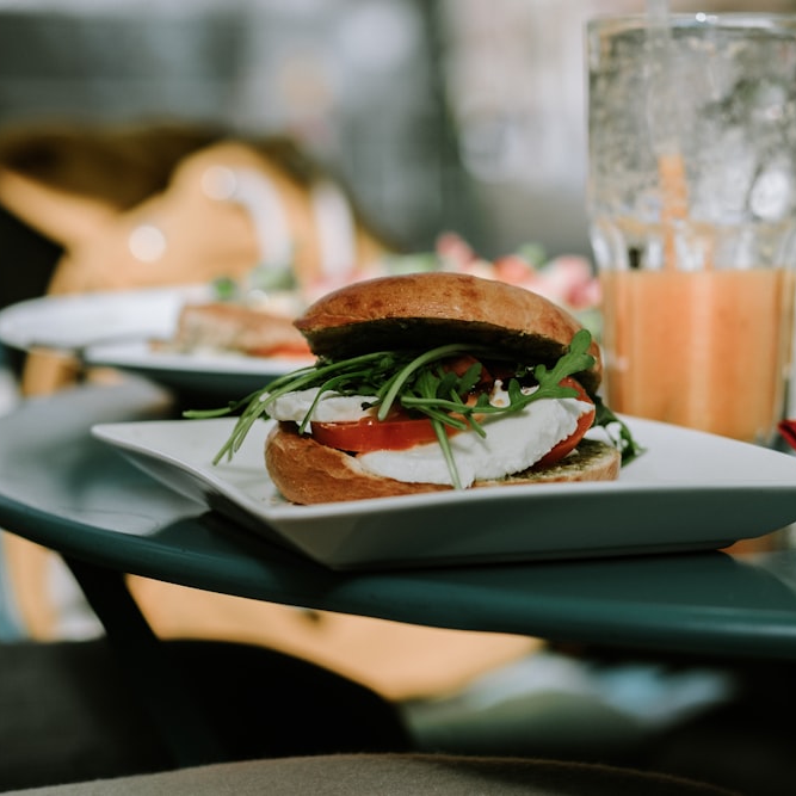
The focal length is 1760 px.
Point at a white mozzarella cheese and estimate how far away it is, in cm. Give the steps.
Position in the image: (488, 449)
Endpoints: (366, 468), (591, 406)
Size in the image = √((591 - 366)² + (468 - 406)²) = 233 px
True size ≈ 7.1 cm
Distance = focal length × true size / size in the image = 1760 × 7.1 / 233 = 53.6 cm
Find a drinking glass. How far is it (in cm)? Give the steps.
Position in the image: (702, 210)
Endpoints: (695, 425), (709, 17)
Size in the image = √((709 - 695)² + (425 - 17)²) = 408 px
True size ≈ 16.4 cm
Distance = focal length × true size / size in the image = 1760 × 16.4 / 408 = 70.7 cm
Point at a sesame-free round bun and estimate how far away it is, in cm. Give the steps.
Position in the image: (357, 483)
Endpoints: (266, 469), (617, 469)
Size in the image = 617 - 266 = 351 px
True size ≈ 10.8 cm
Distance = focal length × true size / size in the image = 1760 × 10.8 / 351 = 54.2 cm
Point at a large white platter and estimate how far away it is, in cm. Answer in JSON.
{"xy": [504, 519], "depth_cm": 47.9}
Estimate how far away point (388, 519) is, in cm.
47.0
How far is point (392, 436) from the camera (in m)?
0.539
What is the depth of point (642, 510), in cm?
48.4
